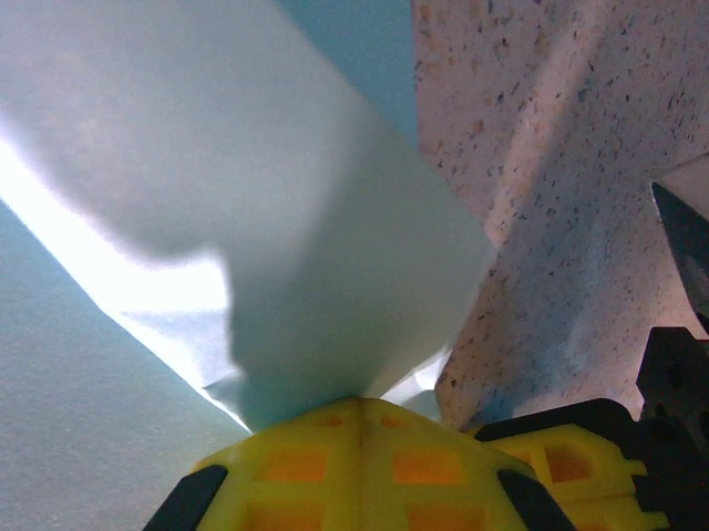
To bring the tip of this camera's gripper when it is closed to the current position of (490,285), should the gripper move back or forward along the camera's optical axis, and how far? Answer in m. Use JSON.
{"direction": "forward", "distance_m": 0.019}

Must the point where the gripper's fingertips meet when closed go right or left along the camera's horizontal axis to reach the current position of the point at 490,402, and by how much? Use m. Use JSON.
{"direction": "right", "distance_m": 0.040}

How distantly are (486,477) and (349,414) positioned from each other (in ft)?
0.09

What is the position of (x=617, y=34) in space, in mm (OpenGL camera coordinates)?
(71, 63, -116)

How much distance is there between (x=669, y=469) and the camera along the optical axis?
9.4 centimetres

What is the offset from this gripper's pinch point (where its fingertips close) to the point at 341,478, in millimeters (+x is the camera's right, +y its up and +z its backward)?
(-3, 4, 32)

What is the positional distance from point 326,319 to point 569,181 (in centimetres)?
8.6

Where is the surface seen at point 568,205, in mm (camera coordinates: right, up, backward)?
(63, 18, -126)

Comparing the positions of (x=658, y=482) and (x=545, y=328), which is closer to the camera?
(x=658, y=482)

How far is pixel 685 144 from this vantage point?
0.553 ft

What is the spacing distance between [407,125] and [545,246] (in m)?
0.07

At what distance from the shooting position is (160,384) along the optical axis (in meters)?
0.07

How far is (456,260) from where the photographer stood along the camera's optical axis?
0.330 ft

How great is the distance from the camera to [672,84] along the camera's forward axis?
0.479 feet

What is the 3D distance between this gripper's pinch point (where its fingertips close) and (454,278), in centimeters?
3.9

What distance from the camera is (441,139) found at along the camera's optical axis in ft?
0.28

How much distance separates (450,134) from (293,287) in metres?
0.04

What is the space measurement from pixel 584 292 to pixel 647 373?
0.106 ft

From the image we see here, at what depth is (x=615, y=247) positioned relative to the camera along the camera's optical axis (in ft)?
0.51

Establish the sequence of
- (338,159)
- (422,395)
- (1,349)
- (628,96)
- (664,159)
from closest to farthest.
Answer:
(1,349), (338,159), (422,395), (628,96), (664,159)

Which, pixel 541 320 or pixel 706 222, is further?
pixel 541 320

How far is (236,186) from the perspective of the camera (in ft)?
0.21

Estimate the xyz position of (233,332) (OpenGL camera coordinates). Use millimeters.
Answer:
(-19, -11, -69)

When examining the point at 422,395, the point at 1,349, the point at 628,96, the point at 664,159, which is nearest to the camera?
the point at 1,349

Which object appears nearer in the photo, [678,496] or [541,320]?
[678,496]

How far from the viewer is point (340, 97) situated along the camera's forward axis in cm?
7.0

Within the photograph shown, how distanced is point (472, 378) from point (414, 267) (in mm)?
47
